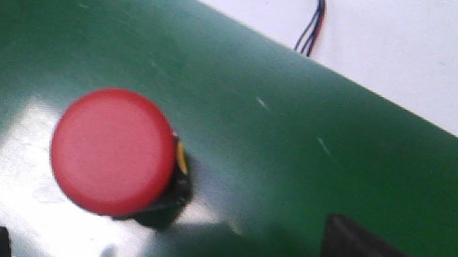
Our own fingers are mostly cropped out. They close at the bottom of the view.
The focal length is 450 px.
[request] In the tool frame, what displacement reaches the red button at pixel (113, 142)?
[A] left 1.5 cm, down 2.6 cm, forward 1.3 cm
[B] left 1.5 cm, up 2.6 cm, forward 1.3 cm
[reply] B
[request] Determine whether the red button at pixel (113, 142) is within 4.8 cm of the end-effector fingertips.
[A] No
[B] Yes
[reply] B
